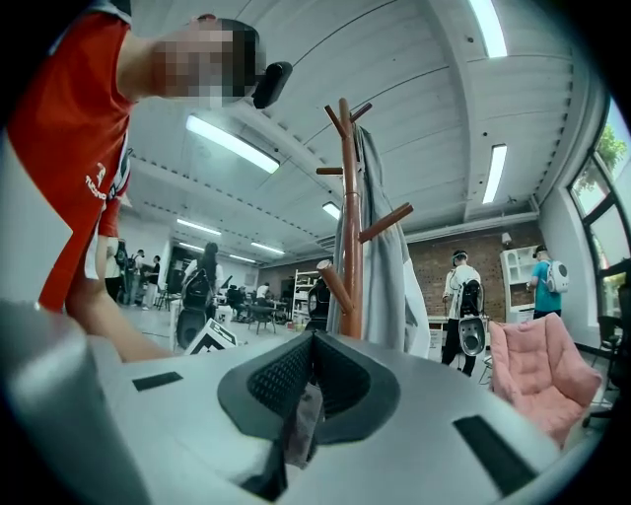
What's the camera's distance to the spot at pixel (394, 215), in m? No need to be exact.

0.2m

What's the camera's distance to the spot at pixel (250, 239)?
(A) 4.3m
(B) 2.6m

A

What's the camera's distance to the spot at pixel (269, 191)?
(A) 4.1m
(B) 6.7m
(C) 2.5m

C

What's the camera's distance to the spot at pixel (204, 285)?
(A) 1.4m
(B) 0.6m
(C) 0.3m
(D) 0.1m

A

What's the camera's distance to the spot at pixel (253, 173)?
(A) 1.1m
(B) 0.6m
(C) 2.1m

C

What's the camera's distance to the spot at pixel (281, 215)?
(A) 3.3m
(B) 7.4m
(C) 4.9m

A

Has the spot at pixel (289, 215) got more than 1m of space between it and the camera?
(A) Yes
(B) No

A

